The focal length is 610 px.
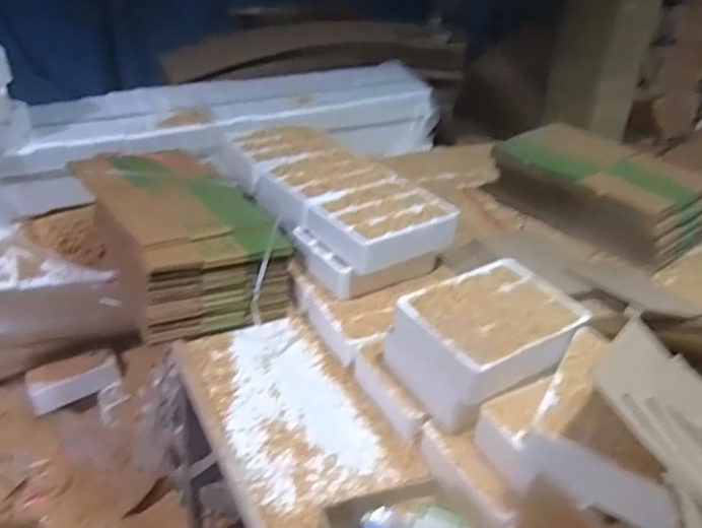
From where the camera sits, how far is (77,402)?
1.750 m

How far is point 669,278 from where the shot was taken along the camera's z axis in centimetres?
128.9

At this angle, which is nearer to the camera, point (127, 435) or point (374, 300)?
point (374, 300)

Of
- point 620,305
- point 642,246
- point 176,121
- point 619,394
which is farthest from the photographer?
point 176,121

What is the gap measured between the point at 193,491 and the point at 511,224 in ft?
3.093

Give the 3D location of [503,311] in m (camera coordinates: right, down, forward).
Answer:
(0.230, 0.071, 0.915)

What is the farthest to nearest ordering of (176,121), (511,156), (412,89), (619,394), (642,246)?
(412,89), (176,121), (511,156), (642,246), (619,394)

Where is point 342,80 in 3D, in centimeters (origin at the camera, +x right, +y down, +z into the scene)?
(-2.7, -56.5, 187.1)

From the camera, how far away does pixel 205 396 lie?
1007mm

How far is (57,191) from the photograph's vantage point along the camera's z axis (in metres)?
1.523

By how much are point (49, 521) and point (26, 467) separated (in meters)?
0.184

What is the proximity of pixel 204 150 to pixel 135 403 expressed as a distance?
753mm

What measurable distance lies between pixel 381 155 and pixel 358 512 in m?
1.221

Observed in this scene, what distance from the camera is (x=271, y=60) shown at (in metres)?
2.460

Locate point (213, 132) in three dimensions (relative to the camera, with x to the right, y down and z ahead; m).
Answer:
(-0.358, -0.342, 1.577)

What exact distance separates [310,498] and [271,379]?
0.250m

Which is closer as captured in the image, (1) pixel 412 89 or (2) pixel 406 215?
(2) pixel 406 215

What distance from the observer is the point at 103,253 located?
151.1cm

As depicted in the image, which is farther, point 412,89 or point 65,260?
point 412,89

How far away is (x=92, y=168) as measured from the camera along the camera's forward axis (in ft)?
4.166

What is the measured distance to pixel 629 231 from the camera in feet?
4.155

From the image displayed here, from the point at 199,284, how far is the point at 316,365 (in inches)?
10.00

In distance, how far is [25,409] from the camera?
1.805 metres
